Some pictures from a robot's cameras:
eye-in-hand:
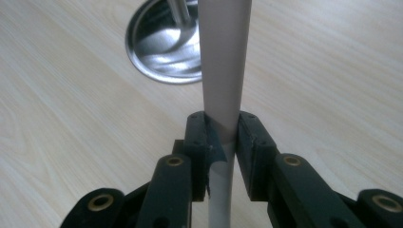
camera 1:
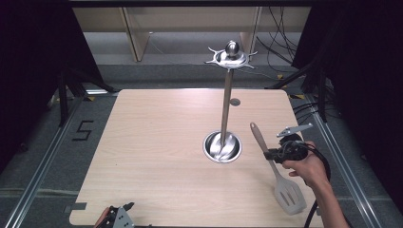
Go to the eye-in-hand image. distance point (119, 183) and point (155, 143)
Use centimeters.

5.1

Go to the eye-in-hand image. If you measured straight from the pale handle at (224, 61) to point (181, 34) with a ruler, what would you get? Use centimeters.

18.7

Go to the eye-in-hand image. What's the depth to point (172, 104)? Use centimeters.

22.0

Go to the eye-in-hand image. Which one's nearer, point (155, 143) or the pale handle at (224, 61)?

pale handle at (224, 61)

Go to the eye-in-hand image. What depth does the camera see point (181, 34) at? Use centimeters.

23.9

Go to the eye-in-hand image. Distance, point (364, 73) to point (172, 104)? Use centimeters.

19.9

